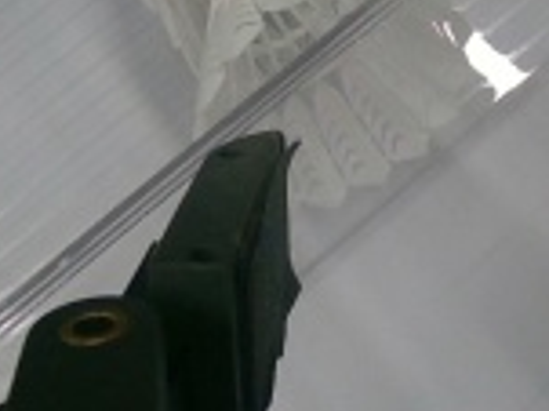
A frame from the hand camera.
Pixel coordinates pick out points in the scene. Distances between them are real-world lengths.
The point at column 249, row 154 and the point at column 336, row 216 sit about 98 millimetres from each other.
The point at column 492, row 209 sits 187 millimetres from the camera.
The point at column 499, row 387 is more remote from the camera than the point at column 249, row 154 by 69 millimetres.
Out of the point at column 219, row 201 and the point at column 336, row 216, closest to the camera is the point at column 219, row 201.
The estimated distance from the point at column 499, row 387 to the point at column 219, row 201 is 107 millimetres.
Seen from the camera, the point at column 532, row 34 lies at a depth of 200 millimetres.
